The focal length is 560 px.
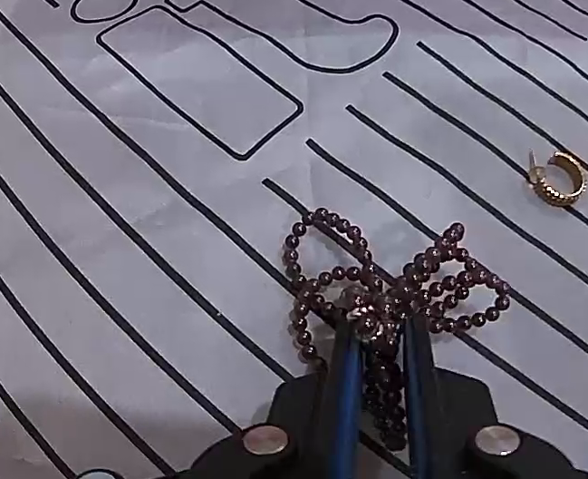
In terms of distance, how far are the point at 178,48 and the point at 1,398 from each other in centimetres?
12.2

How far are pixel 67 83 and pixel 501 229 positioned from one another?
145 mm

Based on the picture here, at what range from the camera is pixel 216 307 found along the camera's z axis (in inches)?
5.49

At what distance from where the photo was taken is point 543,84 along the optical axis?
0.571 ft

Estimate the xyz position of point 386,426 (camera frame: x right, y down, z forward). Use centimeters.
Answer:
(2.0, 4.3, 12.2)

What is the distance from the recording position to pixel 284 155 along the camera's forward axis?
0.159 metres

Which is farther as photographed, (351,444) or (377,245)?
(377,245)

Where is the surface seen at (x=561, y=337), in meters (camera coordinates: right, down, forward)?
(0.070, 0.027, 0.136)

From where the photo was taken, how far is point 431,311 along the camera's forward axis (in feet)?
0.442

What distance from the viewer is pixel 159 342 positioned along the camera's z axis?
13.5 centimetres

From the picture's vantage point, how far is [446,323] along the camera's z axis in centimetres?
13.5

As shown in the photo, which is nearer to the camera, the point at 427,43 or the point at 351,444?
the point at 351,444

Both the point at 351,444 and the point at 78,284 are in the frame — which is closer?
the point at 351,444

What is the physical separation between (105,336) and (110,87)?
81 millimetres

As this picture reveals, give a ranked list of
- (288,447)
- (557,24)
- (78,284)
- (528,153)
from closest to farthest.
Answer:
(288,447) → (78,284) → (528,153) → (557,24)

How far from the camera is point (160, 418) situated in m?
0.126

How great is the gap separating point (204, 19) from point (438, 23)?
85mm

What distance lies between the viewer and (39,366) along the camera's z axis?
0.429 ft

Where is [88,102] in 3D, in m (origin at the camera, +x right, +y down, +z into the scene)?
(-0.067, -0.042, 0.167)

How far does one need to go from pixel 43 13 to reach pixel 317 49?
0.108 metres

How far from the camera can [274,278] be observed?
5.64 inches

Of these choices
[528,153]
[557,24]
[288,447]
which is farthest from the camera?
[557,24]

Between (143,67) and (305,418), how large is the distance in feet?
0.427
